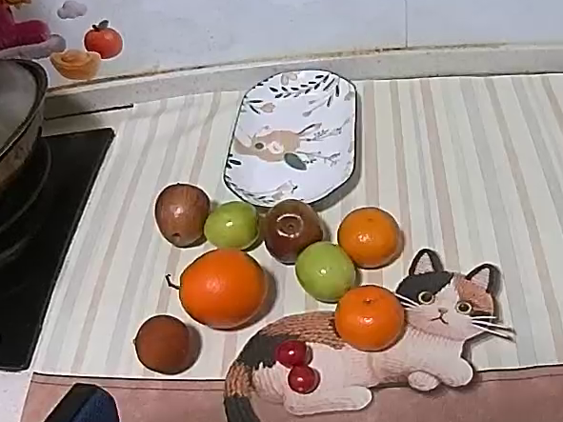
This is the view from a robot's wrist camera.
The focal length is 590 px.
Looking at this image, is the orange @ column 368, row 314 too wide for a gripper whose fingers open to 10cm?
1. Yes
2. No
=> 2
Tell me the move, in the camera's own directions (left/right, up/down, forward/back), that brings the orange @ column 368, row 314 to where the green apple @ column 326, row 271 is.
1. 4.0cm to the right, 3.7cm up, 3.3cm forward
2. 4.0cm to the left, 3.7cm up, 3.3cm forward
3. 4.0cm to the left, 3.7cm down, 3.3cm forward
4. 4.0cm to the right, 3.7cm down, 3.3cm forward
=> 2
